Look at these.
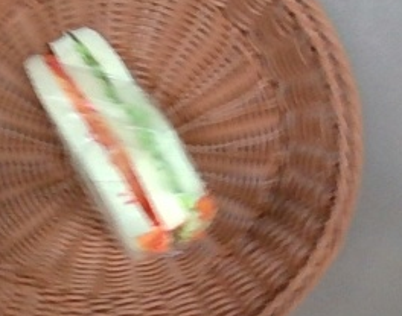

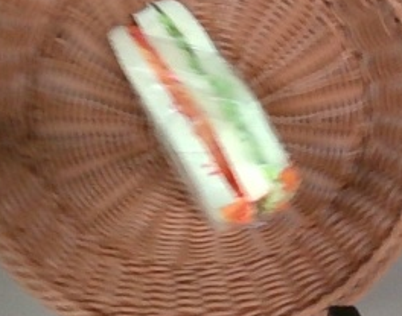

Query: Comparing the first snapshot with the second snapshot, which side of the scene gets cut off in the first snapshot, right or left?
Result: left
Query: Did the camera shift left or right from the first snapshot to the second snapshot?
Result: left
